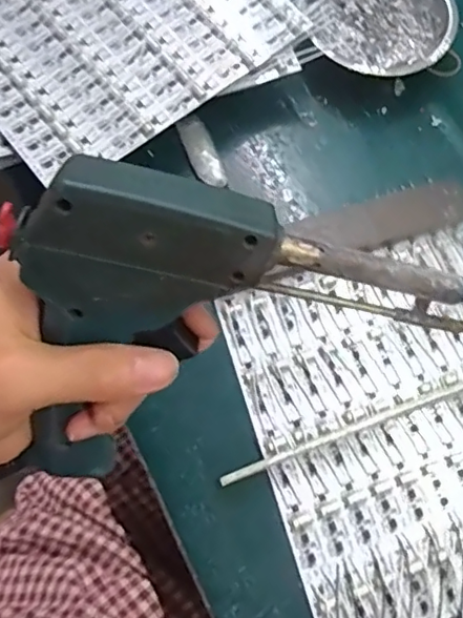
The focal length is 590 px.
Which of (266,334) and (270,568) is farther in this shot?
(266,334)

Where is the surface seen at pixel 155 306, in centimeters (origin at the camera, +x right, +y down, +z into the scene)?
(-2.8, -0.2, 23.3)

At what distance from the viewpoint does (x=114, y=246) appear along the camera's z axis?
0.703 feet

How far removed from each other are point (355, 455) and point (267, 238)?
0.734 ft

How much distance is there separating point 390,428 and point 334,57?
0.277 metres

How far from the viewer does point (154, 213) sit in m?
0.203

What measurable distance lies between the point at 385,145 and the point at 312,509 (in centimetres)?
27.3

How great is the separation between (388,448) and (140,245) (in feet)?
0.807

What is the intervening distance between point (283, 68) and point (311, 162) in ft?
0.244

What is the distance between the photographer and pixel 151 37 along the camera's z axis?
429mm

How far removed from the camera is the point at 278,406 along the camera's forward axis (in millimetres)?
398

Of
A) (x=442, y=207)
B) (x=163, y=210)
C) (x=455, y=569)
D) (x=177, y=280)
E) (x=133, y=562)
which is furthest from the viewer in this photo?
(x=133, y=562)

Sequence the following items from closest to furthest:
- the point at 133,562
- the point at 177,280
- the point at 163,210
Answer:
the point at 163,210 → the point at 177,280 → the point at 133,562

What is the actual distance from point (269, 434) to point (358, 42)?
326 mm

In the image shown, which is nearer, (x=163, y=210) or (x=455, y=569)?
(x=163, y=210)

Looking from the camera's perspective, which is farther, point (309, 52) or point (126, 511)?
point (126, 511)

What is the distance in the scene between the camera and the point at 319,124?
0.456 metres

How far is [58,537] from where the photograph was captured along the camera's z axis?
1.583 feet

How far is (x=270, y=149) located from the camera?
0.450m

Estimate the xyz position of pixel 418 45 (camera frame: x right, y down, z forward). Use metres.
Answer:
(0.158, -0.223, 0.459)

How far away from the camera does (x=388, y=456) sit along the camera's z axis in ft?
1.261

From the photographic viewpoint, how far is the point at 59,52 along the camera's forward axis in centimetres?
43.4

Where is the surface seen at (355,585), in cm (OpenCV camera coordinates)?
(7.5, 16.1, 36.5)
